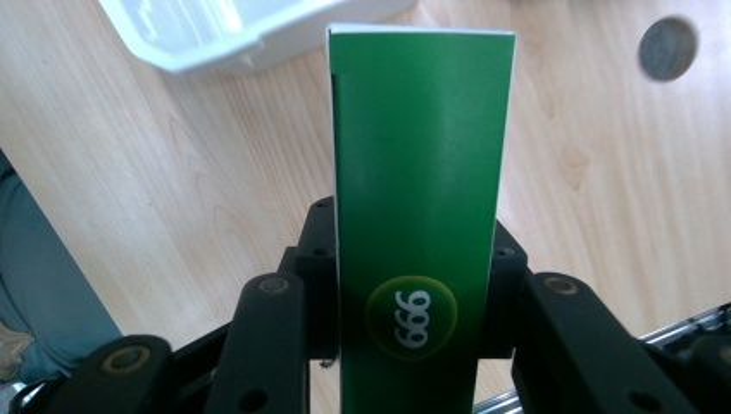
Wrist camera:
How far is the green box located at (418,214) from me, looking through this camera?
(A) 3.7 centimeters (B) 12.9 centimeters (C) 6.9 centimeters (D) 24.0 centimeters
C

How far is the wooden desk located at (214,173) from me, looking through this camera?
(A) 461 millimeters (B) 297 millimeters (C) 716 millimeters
B

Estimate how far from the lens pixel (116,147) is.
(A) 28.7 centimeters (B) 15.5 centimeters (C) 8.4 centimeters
A

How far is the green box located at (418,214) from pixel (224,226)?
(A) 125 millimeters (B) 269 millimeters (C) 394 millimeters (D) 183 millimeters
B

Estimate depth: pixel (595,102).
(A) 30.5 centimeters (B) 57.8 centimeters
A

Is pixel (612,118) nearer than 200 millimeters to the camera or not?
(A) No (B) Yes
A

